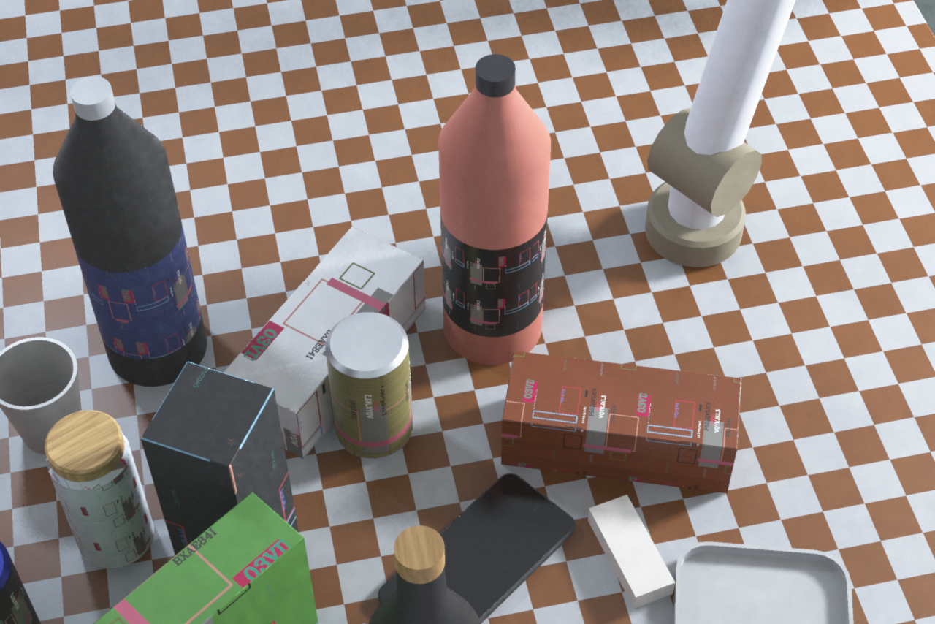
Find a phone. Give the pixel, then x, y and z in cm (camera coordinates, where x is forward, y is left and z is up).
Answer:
(499, 543), at (128.5, -2.5, -18.5)

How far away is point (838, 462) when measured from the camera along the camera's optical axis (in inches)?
52.76

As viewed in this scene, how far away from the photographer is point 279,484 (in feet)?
3.942

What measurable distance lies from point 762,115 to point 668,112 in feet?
0.307

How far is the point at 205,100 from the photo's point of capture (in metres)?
1.613

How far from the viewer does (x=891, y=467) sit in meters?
1.337

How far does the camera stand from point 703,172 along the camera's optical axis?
138.8cm

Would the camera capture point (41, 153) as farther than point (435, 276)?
Yes

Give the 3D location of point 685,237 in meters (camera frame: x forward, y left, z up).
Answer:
(1.449, -0.197, 0.067)

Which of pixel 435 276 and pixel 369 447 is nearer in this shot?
pixel 369 447

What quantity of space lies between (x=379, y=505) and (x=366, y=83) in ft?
1.642

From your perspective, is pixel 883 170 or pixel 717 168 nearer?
pixel 717 168

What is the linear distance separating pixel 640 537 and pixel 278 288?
16.29 inches

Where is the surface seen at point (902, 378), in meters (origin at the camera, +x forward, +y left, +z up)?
(1.394, -0.379, -0.058)

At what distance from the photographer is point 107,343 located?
1366mm

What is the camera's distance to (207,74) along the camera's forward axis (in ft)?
5.371

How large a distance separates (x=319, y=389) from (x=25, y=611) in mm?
289

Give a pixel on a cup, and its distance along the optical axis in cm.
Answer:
[37,383], 135.5 cm

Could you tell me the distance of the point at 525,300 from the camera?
53.12 inches
